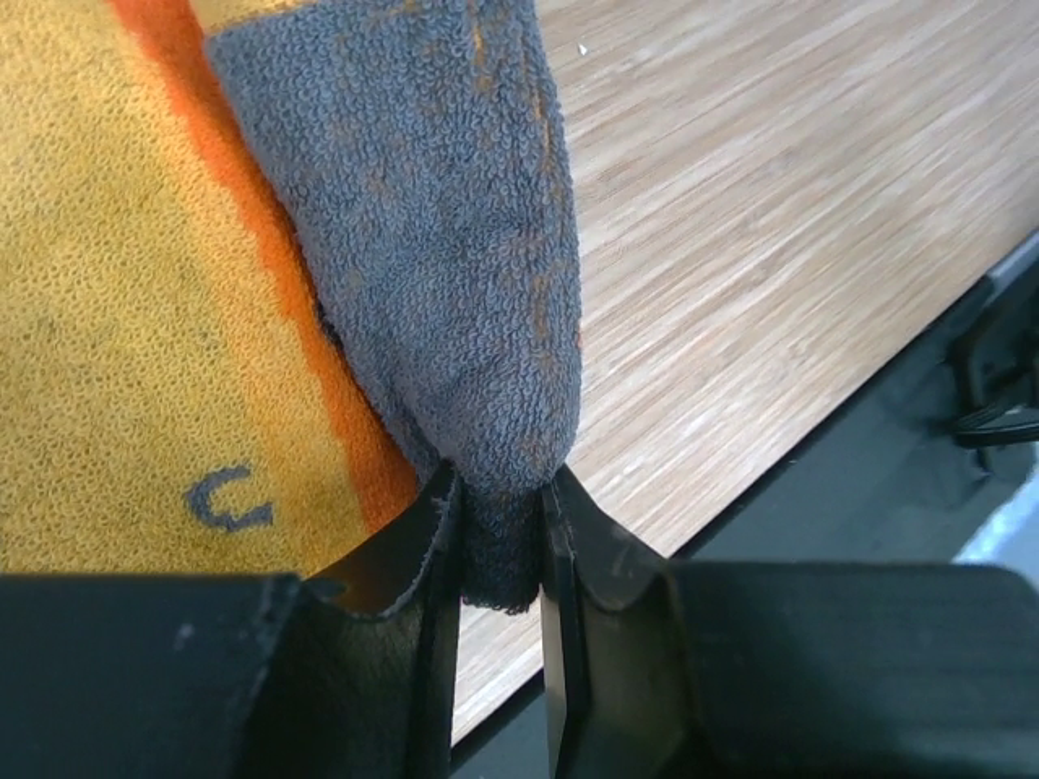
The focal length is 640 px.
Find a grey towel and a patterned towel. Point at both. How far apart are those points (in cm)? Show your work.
Grey towel: pixel (401, 122), depth ≈ 12.5 cm
Patterned towel: pixel (189, 429), depth ≈ 13.3 cm
Difference across the image ≈ 7.7 cm
Depth difference = 13.3 - 12.5 = 0.8 cm
Distance = sqrt(difference across the image^2 + depth difference^2) = sqrt(7.7^2 + 0.8^2) = 7.7 cm
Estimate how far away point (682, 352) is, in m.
0.195
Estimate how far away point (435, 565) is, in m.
0.086
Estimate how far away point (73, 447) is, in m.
0.124
